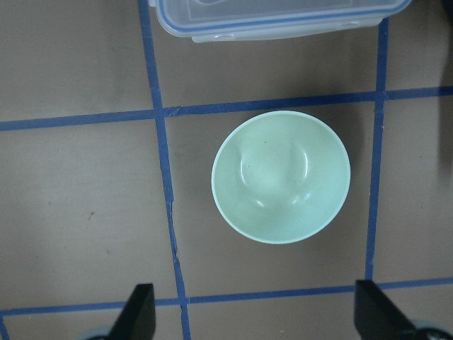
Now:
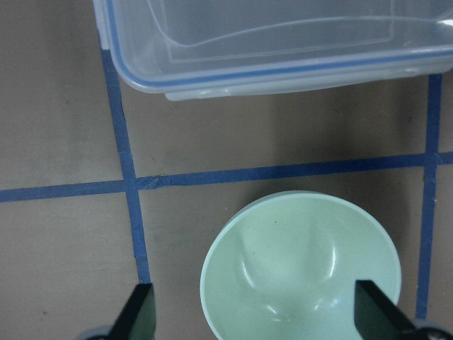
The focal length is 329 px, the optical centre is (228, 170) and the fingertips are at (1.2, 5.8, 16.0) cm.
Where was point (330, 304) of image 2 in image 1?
[303, 200]
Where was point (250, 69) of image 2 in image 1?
[248, 20]
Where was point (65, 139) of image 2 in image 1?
[111, 77]
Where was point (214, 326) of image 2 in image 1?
[221, 208]
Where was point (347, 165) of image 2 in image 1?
[318, 99]
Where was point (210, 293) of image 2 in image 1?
[218, 186]
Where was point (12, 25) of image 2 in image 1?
out of view
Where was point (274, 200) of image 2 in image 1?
[262, 115]
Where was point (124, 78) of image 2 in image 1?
[164, 25]
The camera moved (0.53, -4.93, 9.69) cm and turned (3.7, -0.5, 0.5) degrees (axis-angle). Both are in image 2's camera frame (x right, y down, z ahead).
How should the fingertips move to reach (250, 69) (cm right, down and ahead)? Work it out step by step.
In image 1: (248, 20)
Lens distortion: small
Without the rotation = (248, 20) rotated by (-3.7, 0.5, -0.5) degrees = (249, 45)
Shift in y = 45 - 69 = -24 px
Pixels from centre = 45 - 170 = -125 px
Depth = (focal length * move down - pixels from centre * move ahead) / shift = (329 * (-4.93) - (-125) * 9.69) / (-24) = (-1621.97 - (-1211.25)) / (-24) = -410.72 / (-24) = 17.1 cm
Right of the camera = (x - centre x) * depth / focal length = (250 - 228) * 17.1 / 329 = 1.1 cm
Down from the camera = (y - centre y) * depth / focal length = (69 - 170) * 17.1 / 329 = -5.2 cm
From the fingertips = (right, down, depth) - fingertips = (1.1, -5.2, 17.1) - (1.2, 5.8, 16.0) = (-0.1, -11.0, 1.1) cm
Would the fingertips close on that exact spot? no
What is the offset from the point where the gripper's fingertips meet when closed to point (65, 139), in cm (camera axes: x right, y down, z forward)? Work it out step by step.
In image 1: (111, 77)
Lens distortion: small
Without the rotation = (111, 77) rotated by (-3.7, 0.5, -0.5) degrees = (115, 101)
Shift in x = 115 - 65 = 50 px
Pixels from centre = 115 - 228 = -113 px
Depth = (focal length * move right - pixels from centre * move ahead) / shift = (329 * 0.53 - (-113) * 9.69) / 50 = (174.37 - (-1094.97)) / 50 = 1269.34 / 50 = 25.4 cm
Right of the camera = (x - centre x) * depth / focal length = (65 - 228) * 25.4 / 329 = -12.6 cm
Down from the camera = (y - centre y) * depth / focal length = (139 - 170) * 25.4 / 329 = -2.4 cm
From the fingertips = (right, down, depth) - fingertips = (-12.6, -2.4, 25.4) - (1.2, 5.8, 16.0) = (-13.8, -8.2, 9.4) cm
Would the fingertips close on that exact spot? no
